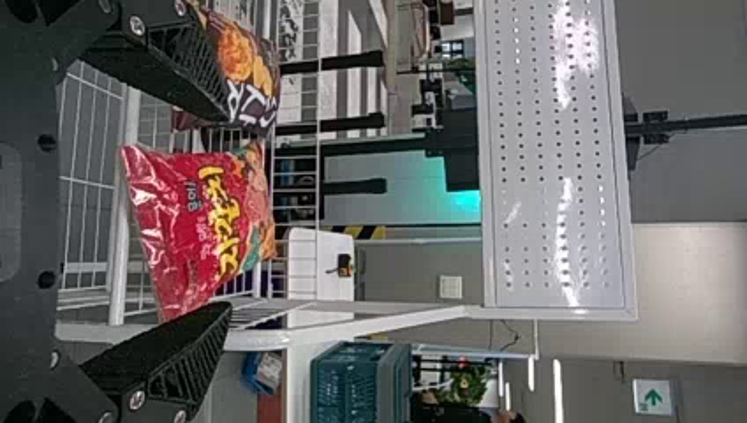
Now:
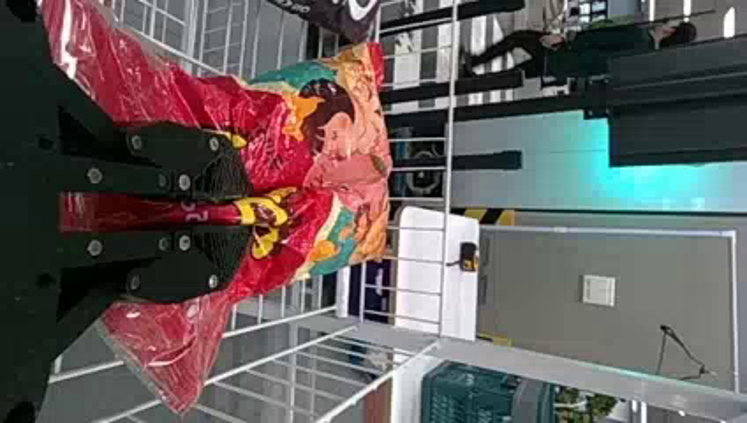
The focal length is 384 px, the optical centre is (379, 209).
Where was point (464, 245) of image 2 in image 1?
[341, 256]
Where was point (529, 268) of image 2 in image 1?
[397, 274]
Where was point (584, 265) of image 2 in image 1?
[438, 267]
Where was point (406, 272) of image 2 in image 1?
[294, 276]
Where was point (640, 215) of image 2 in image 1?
[475, 226]
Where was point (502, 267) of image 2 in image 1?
[376, 274]
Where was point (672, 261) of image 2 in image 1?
hidden
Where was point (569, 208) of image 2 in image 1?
[426, 223]
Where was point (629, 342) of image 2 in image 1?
[472, 325]
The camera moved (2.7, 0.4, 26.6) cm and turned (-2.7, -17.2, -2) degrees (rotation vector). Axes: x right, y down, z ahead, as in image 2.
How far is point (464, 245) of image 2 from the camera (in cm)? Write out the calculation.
Same point in image 1: (341, 256)
Lens distortion: small
With the camera's turn undone = (341, 256) rotated by (2.7, 17.2, 2) degrees = (456, 239)
Parallax in x = 456 - 464 = -8 px, too small to triangulate
Depth: about 107.2 cm
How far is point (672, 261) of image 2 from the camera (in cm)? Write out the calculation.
Same point in image 1: hidden, so can't triangulate
Depth: about 153.3 cm
